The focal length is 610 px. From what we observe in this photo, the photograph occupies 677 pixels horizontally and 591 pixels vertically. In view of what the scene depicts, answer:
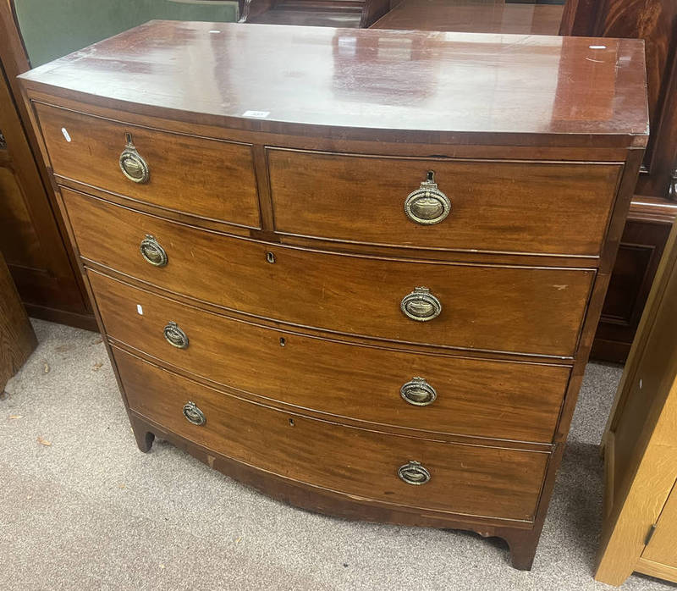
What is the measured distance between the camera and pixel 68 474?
1.74 metres

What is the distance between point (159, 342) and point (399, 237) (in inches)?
27.9

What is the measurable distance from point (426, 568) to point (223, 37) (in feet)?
4.40

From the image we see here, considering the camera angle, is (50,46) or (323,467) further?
(50,46)

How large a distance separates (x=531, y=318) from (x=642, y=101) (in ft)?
1.28

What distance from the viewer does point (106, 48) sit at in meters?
1.30

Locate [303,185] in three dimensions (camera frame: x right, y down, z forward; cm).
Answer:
(-6, -18, 101)

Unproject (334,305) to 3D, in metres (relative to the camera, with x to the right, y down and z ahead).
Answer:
(-0.01, 0.02, 1.14)

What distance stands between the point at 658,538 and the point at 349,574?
71cm

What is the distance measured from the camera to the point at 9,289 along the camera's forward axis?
2027 millimetres

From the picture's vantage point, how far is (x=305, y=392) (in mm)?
1312

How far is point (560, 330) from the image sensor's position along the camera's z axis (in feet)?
3.46

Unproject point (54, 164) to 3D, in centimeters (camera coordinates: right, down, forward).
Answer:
(-59, -27, 127)

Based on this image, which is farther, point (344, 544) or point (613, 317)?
point (613, 317)

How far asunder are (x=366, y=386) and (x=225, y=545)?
65cm

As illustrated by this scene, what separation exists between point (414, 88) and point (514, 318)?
1.43ft

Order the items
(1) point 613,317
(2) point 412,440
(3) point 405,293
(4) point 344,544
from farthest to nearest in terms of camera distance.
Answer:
(1) point 613,317 → (4) point 344,544 → (2) point 412,440 → (3) point 405,293

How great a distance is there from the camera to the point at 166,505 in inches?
65.2

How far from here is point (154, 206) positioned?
118 cm

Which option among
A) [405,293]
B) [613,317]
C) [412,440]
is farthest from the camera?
[613,317]

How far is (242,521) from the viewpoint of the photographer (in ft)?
5.30

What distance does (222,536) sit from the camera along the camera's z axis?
1.58 meters

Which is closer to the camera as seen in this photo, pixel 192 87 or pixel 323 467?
pixel 192 87
